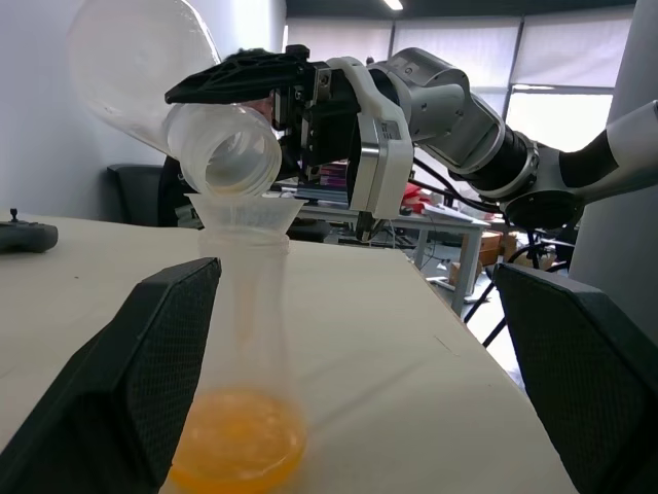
Of pixel (633, 119) and pixel (607, 337), which has the smaller depth?
[A] pixel (633, 119)
[B] pixel (607, 337)

B

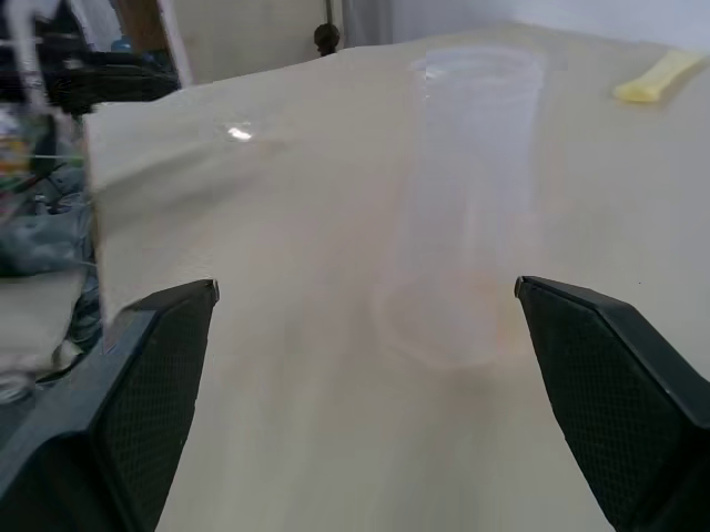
Of pixel (284, 426) and pixel (606, 321), which has the smaller depth?
[A] pixel (606, 321)
[B] pixel (284, 426)

A

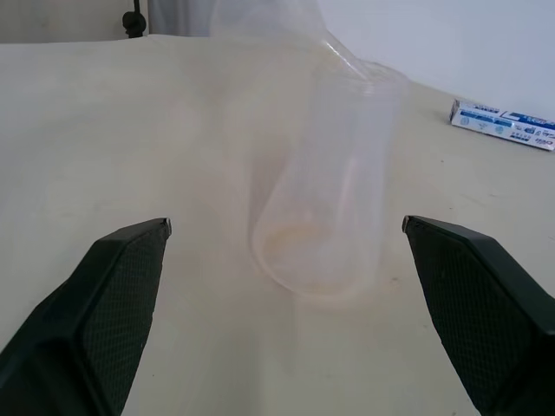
Of pixel (270, 344) and pixel (125, 265), which has the smaller depth?
[A] pixel (125, 265)
[B] pixel (270, 344)

A

